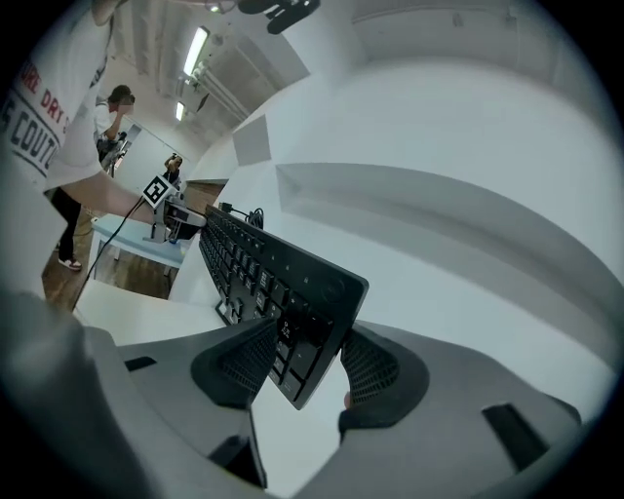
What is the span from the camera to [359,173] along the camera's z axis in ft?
1.335

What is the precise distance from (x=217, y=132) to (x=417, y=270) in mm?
5101

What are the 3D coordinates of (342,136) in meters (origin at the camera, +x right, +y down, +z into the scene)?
(0.112, -0.389, 0.450)

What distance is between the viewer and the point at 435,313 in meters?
0.287

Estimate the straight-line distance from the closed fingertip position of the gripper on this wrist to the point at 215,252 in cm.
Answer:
13.7

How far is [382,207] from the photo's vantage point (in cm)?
46.1

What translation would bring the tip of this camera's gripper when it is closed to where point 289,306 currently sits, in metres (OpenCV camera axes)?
(-0.008, -0.012, -0.011)

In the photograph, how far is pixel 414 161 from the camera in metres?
0.286

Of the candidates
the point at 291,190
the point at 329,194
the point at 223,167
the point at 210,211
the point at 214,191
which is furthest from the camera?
the point at 214,191

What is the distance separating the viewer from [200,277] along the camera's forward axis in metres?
0.521

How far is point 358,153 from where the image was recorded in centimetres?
38.2

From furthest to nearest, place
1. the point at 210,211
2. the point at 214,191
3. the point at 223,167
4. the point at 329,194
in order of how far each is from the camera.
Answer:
the point at 214,191
the point at 223,167
the point at 329,194
the point at 210,211

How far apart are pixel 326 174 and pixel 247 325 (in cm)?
52.9

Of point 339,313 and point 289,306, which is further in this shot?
point 289,306

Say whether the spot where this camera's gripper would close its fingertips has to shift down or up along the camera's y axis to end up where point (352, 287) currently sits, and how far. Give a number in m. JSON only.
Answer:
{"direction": "up", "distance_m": 0.032}

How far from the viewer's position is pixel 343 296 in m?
0.074

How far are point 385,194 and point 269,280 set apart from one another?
18.14 inches

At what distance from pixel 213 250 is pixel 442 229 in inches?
21.32

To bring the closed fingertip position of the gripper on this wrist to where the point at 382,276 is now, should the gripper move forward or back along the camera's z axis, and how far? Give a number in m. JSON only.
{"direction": "forward", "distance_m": 0.284}

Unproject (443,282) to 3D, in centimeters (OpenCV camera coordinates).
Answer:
(34.4, 9.4, 30.3)

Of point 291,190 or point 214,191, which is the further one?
point 214,191

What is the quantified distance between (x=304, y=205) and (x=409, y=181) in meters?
0.431

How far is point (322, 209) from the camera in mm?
591

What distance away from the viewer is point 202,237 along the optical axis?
0.302m

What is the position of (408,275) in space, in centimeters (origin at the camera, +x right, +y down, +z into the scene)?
(26.4, 8.0, 35.7)

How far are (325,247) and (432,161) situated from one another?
40.6 centimetres

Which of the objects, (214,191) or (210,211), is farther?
(214,191)
